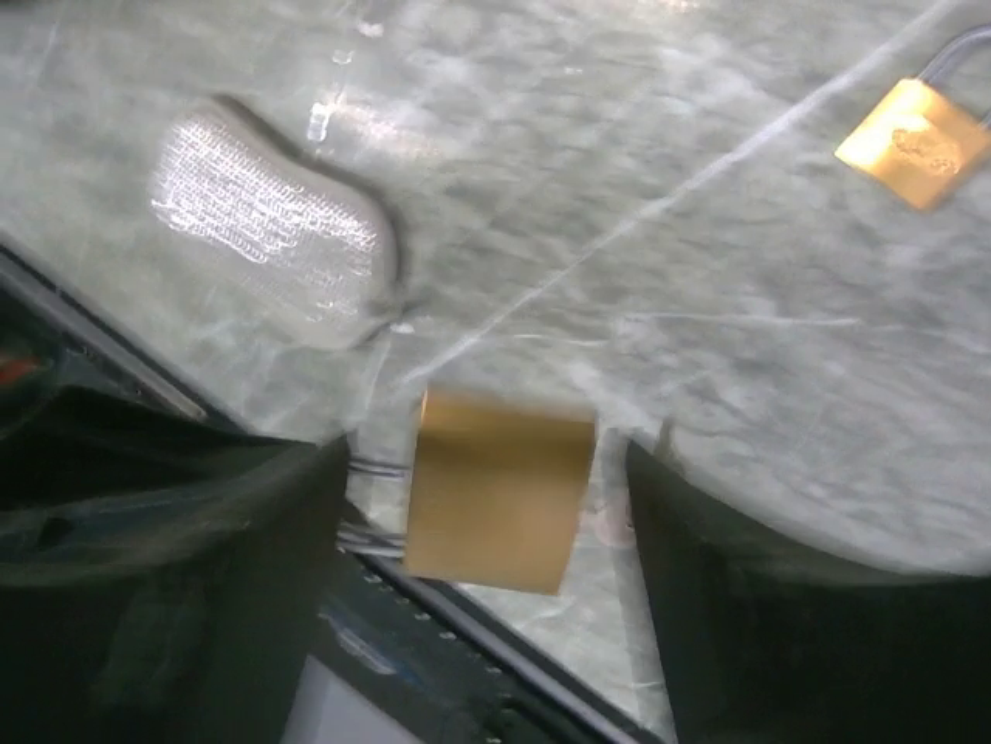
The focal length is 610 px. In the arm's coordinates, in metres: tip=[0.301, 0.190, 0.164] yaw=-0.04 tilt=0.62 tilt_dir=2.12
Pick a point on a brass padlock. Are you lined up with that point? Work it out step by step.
Brass padlock: pixel (917, 143)
Spot straight below the gripper: (492, 436)
Offset right in the picture: about 0.102 m
Offset up in the picture: about 0.068 m
Picture right, in the arm's axes = (cos(yaw), sin(yaw)) = (cos(-0.04), sin(-0.04)) = (0.999, -0.040)
Picture up, in the arm's axes = (-sin(yaw), cos(yaw)) = (0.040, 0.999)
Move = offset right * picture right + offset up * picture up = 0.102 * (0.999, -0.040) + 0.068 * (0.040, 0.999) = (0.105, 0.064) m
New position = tip + move = (0.301, 0.190) + (0.105, 0.064) = (0.406, 0.254) m
Distance to move = sqrt(0.105^2 + 0.064^2) = 0.123 m
Lined up (within 0.02 m)? 0.123 >= 0.02, so no
